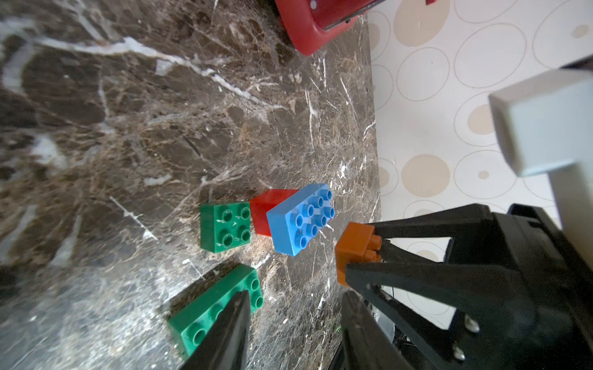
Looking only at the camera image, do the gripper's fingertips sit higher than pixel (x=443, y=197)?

no

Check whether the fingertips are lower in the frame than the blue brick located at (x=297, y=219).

yes

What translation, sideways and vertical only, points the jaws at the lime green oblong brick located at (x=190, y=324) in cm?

left by 6, down by 4

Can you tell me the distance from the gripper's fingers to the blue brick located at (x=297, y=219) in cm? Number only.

6

